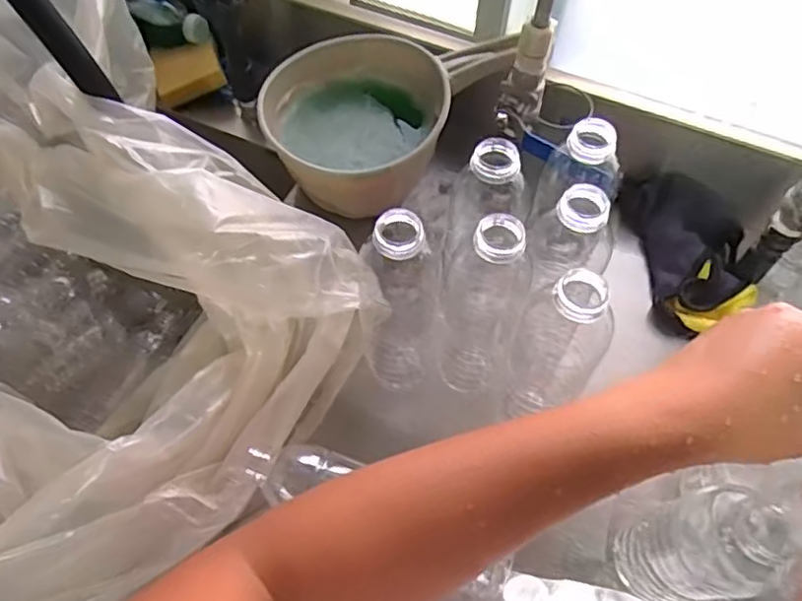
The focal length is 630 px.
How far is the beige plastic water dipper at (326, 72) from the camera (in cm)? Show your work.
Edges: (256, 113), (449, 113)
Real size ≈ 19.2 cm
Size in the image = 449 − 256 = 193 px
Distance from the camera = focal length × real size ÷ size in the image = 630 × 19.2 ÷ 193 = 62.7 cm
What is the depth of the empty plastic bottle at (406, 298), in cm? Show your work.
Edges: (394, 207), (409, 388)
Real size ≈ 14.0 cm
Size in the image = √((409 − 394)² + (388 − 207)²) = 182 px
Distance from the camera = focal length × real size ÷ size in the image = 630 × 14.0 ÷ 182 = 48.5 cm
